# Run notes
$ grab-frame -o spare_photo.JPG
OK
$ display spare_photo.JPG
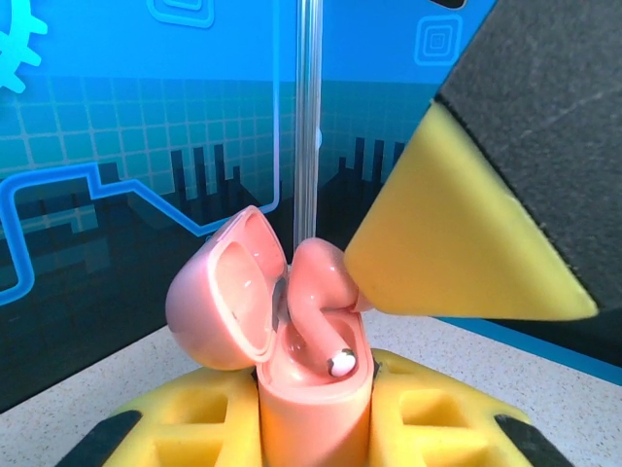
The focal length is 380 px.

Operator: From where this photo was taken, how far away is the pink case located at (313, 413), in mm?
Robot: 64 millimeters
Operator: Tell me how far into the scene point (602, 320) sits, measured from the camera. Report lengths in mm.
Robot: 596 millimeters
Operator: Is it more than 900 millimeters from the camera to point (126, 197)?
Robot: no
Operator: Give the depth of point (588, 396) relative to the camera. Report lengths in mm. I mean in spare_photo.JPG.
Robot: 528 millimeters
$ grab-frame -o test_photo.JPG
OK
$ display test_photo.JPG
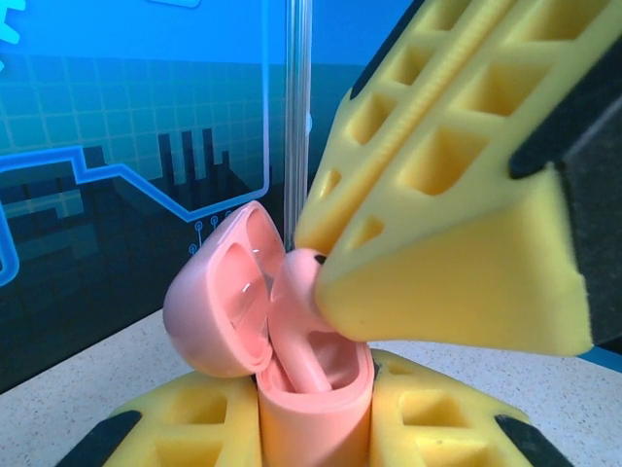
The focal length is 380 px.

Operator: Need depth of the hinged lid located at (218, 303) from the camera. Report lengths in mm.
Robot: 63 millimeters
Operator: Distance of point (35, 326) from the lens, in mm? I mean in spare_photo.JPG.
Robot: 492 millimeters
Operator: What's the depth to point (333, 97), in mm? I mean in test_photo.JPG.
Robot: 762 millimeters
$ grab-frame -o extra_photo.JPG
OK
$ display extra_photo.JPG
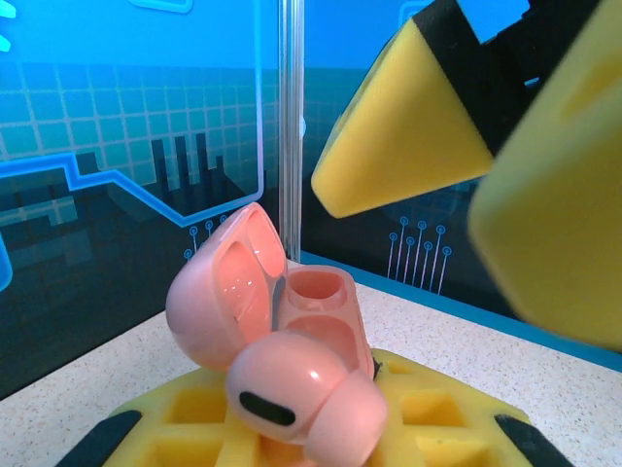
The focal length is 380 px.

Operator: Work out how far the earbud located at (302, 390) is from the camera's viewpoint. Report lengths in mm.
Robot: 53 millimeters
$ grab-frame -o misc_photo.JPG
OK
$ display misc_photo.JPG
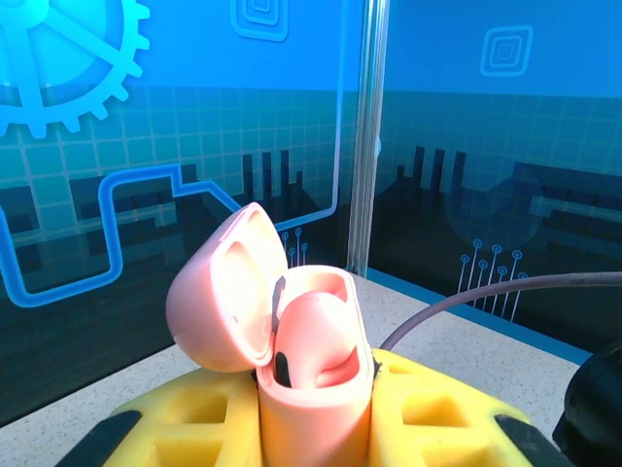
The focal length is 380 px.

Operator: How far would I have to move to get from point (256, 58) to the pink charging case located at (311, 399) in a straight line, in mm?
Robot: 632 millimeters
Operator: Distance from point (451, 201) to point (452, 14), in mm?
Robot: 338 millimeters
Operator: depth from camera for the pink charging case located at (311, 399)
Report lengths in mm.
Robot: 66 millimeters
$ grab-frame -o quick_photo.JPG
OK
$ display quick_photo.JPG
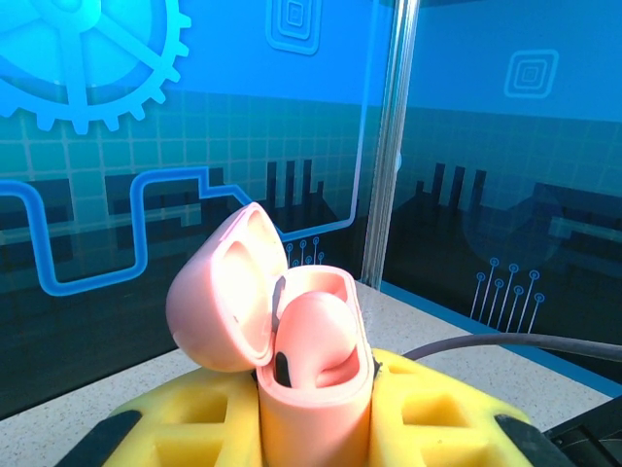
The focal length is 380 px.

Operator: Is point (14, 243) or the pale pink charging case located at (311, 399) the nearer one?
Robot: the pale pink charging case located at (311, 399)
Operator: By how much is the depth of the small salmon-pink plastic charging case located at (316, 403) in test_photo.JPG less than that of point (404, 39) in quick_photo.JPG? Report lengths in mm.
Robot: 702 millimeters
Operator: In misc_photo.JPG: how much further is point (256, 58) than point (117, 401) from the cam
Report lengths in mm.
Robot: 100 millimeters
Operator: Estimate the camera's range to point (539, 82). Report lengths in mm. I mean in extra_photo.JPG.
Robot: 121 millimeters
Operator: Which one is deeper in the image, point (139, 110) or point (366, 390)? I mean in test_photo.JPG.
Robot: point (139, 110)
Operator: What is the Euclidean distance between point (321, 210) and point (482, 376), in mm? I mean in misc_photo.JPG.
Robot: 438 millimeters
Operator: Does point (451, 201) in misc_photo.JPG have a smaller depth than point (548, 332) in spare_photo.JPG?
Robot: no
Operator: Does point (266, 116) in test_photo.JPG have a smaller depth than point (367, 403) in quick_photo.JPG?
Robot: no
